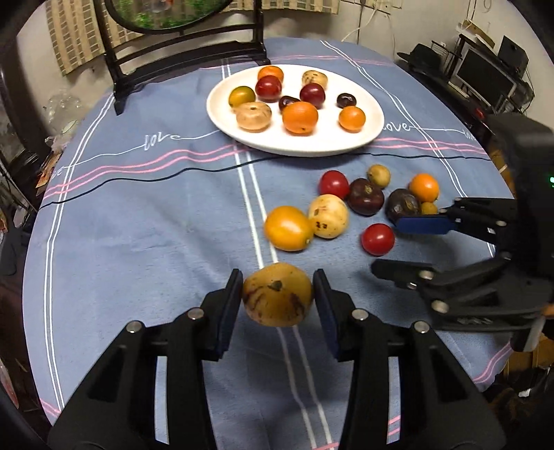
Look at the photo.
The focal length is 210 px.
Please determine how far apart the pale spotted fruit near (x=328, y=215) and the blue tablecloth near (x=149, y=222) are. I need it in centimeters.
distance from the pale spotted fruit near (x=328, y=215) to the blue tablecloth near (x=149, y=222) is roughly 17.8 centimeters
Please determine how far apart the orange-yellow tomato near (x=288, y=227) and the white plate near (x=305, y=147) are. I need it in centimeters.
distance from the orange-yellow tomato near (x=288, y=227) to the white plate near (x=305, y=147) is roughly 9.0 centimeters
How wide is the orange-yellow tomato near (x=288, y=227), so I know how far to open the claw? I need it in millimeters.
The true width of the orange-yellow tomato near (x=288, y=227) is 43 millimeters.
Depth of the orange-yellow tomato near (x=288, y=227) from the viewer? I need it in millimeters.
From the viewpoint of this photo, the orange-yellow tomato near (x=288, y=227) is 170 millimeters away.
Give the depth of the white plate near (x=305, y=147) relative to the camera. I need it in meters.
In camera coordinates, the white plate near (x=305, y=147) has a depth of 0.206 meters.
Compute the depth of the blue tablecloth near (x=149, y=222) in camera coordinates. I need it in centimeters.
From the lens, the blue tablecloth near (x=149, y=222) is about 19.4 centimeters away.
